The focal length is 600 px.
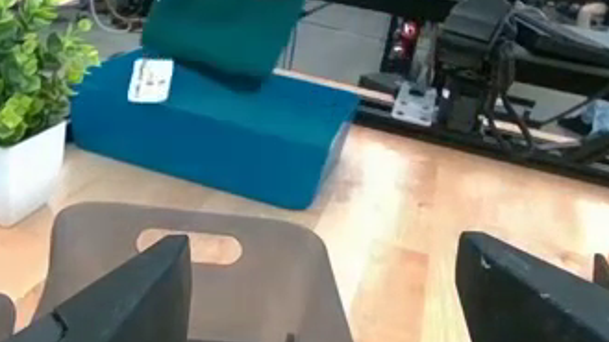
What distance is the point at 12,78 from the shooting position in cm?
36.3

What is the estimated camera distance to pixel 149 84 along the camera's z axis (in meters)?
0.54

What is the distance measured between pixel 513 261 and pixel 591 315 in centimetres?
1.9

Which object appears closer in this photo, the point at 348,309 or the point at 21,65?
the point at 21,65

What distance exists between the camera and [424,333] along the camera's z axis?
40.3 centimetres

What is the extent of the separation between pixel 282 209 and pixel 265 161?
0.153 feet

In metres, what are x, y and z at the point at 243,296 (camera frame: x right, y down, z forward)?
(-0.035, 0.071, 0.342)

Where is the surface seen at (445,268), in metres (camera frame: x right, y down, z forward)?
(0.109, 0.077, 0.482)

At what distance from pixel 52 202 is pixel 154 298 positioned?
42.2 cm

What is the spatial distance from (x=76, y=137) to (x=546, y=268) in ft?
1.73

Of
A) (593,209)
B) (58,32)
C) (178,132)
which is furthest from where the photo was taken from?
(593,209)

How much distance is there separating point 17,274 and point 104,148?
19.0cm

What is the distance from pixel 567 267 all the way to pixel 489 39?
0.960 feet

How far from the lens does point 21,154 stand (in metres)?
0.39

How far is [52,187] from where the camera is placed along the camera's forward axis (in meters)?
0.45

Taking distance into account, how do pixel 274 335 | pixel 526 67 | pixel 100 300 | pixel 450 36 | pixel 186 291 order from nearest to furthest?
pixel 100 300, pixel 186 291, pixel 274 335, pixel 450 36, pixel 526 67

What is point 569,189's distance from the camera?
2.269 feet

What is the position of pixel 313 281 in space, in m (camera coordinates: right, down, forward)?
(0.004, 0.059, 0.322)

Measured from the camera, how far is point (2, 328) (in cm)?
23.1

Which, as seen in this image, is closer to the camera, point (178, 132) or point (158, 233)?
point (158, 233)

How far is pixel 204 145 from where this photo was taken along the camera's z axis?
516 mm

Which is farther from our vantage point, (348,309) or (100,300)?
(348,309)

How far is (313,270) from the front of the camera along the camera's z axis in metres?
0.32
